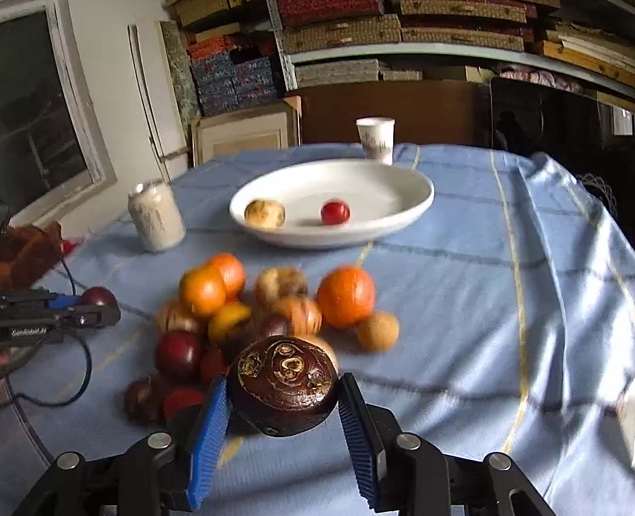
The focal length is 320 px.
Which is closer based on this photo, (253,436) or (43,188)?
(253,436)

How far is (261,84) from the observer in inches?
58.49

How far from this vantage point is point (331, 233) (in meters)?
0.292

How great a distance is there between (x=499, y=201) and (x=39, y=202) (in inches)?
63.02

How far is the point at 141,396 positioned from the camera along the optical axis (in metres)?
0.168

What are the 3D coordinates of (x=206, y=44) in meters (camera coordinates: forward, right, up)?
(1.440, -0.583, 1.259)

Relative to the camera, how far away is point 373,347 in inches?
8.07

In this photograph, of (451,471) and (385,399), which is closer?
(451,471)

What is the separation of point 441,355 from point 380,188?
30.0 cm

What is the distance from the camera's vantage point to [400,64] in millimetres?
1236

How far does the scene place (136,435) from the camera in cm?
15.6

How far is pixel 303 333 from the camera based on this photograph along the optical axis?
0.206 metres

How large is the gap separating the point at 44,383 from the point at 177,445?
0.269 meters

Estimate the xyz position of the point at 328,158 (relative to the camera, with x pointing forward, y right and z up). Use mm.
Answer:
(657, 25, 212)

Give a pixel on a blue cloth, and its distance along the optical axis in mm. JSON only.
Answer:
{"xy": [463, 310], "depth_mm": 236}

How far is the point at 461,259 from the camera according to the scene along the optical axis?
295 mm

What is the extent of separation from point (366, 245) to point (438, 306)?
11.1cm

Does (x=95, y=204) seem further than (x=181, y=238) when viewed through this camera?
Yes
